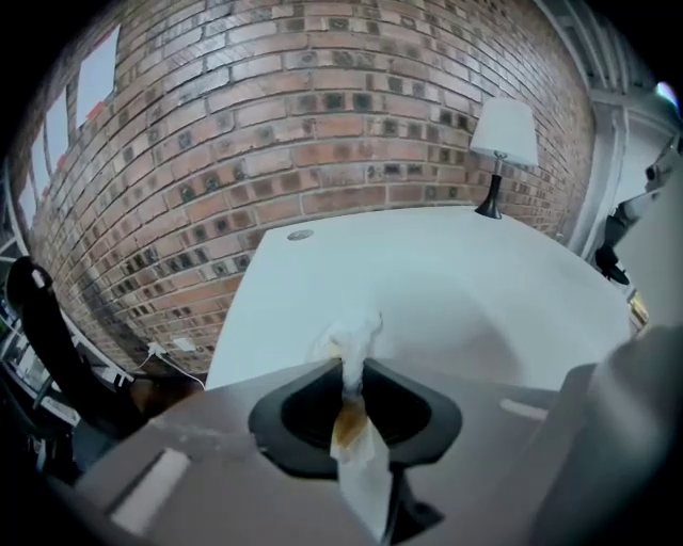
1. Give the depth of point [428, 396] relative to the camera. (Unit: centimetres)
Maybe 5.7 centimetres.
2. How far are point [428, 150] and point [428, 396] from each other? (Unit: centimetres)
56.4 centimetres or so.
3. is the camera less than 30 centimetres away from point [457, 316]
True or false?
True
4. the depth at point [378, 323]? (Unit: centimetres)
15.0 centimetres, roughly.
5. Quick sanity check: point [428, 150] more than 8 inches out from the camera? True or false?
True
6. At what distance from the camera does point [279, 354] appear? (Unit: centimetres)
Approximately 13.0 centimetres.
